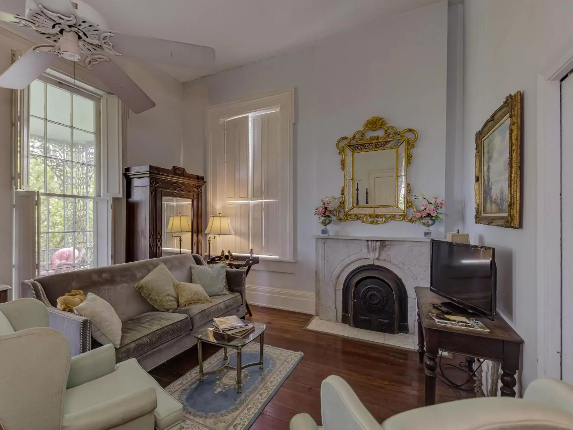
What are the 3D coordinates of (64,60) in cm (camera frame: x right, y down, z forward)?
(-263, -184, 328)

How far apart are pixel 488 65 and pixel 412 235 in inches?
72.8

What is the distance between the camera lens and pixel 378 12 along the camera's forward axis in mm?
3292

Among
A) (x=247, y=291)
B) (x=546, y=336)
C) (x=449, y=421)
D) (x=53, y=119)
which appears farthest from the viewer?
(x=247, y=291)

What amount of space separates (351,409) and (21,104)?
13.1ft

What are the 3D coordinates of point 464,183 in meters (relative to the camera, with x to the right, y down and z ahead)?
(2.08, -0.36, 3.02)

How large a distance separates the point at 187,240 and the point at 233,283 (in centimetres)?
147

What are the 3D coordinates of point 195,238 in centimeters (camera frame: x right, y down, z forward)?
(-148, 40, 442)

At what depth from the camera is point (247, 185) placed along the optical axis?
174 inches

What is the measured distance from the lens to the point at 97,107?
3765 millimetres

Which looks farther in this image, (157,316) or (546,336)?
(157,316)

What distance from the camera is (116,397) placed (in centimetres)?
135

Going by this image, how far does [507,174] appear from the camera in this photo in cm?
164

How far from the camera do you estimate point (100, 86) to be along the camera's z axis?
3679mm

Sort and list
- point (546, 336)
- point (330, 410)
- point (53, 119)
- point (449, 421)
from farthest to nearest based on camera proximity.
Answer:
point (53, 119), point (546, 336), point (330, 410), point (449, 421)

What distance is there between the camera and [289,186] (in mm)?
4047

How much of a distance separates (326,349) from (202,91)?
4.59 m

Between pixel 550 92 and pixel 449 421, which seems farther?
pixel 550 92

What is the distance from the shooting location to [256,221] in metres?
4.35

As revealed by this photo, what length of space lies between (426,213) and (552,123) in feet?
5.97

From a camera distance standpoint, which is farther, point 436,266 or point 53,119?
point 53,119

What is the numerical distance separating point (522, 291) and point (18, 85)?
12.7 feet

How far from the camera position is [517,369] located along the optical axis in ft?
4.63
